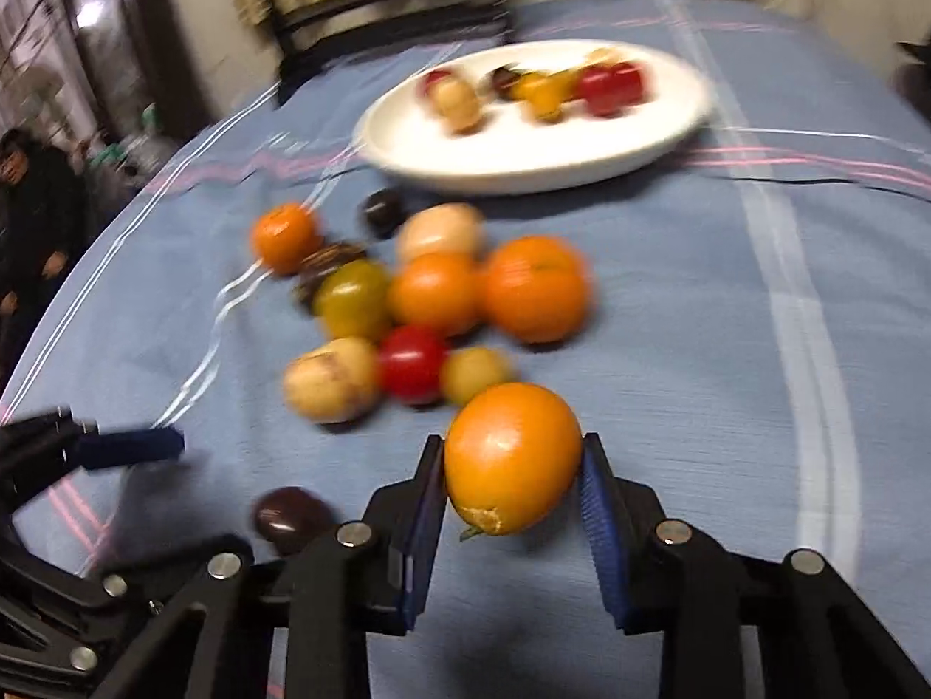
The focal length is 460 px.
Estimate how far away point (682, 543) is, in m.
0.07
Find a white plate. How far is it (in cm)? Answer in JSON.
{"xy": [421, 138], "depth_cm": 33.1}
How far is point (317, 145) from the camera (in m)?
0.39
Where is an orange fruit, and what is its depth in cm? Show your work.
Location: (536, 281)
Endpoints: (482, 292), (591, 287)
Apparent size = √((591 - 482)² + (292 - 287)²) = 109 px
Actual size ≈ 4.4 cm
Distance = focal length × actual size / apparent size = 460 × 4.4 / 109 = 18.6 cm
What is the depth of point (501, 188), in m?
0.24
